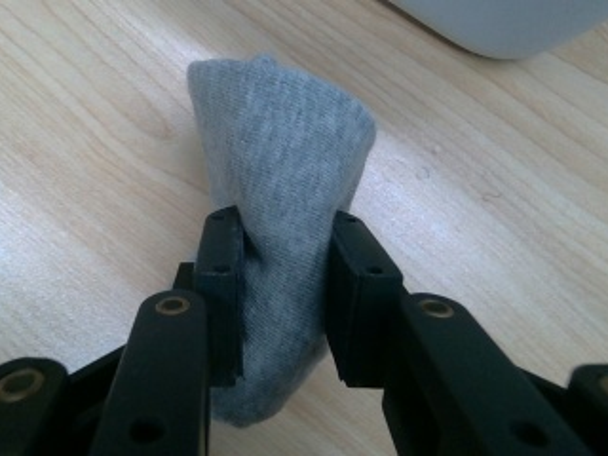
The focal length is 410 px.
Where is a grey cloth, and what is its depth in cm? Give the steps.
Location: (287, 130)
Opposite edges: (279, 65), (302, 382)
Span in pixels = √((302 − 279)² + (382 − 65)²) = 318 px
Actual span ≈ 6.9 cm
Distance from the camera = focal length × actual span ÷ span in pixels = 410 × 6.9 ÷ 318 = 8.9 cm
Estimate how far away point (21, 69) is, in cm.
12.8
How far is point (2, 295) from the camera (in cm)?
12.2
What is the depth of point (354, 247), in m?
0.08
